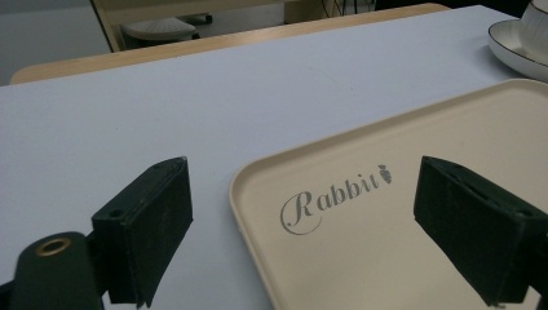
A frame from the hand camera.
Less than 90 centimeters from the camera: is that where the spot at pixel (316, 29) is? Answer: Yes.
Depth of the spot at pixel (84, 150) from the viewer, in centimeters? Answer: 24.0 centimeters.
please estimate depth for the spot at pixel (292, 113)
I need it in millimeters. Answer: 283 millimeters.
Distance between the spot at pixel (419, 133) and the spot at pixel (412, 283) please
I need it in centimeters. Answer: 14.8 centimeters.
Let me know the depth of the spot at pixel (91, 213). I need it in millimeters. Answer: 195 millimeters.
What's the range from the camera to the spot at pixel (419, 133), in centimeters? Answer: 26.2 centimeters.
